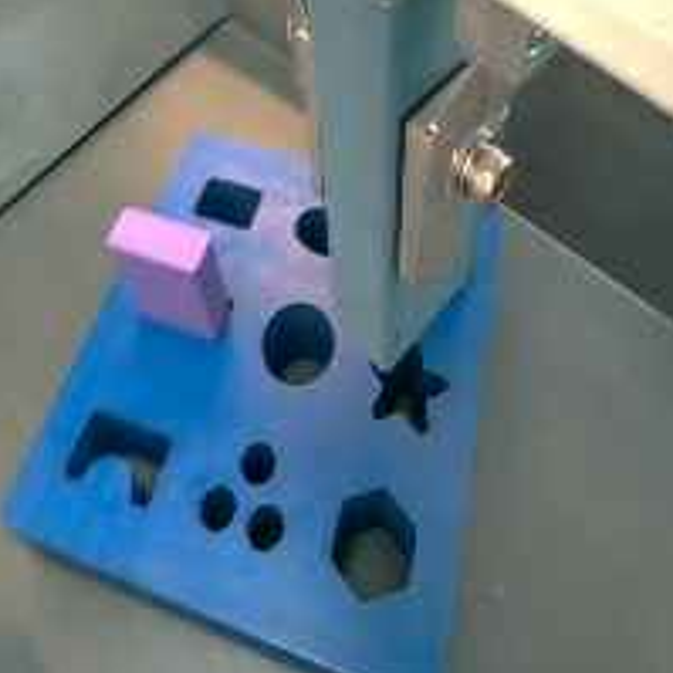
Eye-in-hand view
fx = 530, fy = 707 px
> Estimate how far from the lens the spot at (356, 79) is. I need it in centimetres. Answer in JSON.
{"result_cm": 11.7}
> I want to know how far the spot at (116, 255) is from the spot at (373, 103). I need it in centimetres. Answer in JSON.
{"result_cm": 21.2}
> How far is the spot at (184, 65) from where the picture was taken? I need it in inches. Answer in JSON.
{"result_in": 19.6}
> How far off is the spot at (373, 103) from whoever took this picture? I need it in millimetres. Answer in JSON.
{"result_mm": 117}
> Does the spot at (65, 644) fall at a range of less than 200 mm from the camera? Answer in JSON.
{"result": false}
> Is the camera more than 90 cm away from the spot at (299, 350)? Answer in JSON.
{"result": false}
